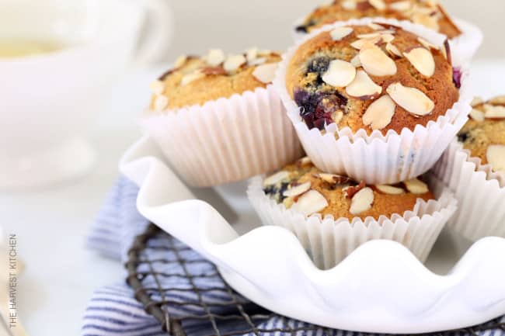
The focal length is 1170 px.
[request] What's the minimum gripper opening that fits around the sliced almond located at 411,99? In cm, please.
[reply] 0.8
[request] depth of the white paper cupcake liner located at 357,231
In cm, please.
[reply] 40.7
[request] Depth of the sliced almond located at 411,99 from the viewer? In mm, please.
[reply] 411
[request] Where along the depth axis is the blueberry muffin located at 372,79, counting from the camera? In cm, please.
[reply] 41.5
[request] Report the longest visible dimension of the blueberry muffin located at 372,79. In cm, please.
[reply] 6.2
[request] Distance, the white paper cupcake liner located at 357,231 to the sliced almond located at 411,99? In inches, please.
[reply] 2.0
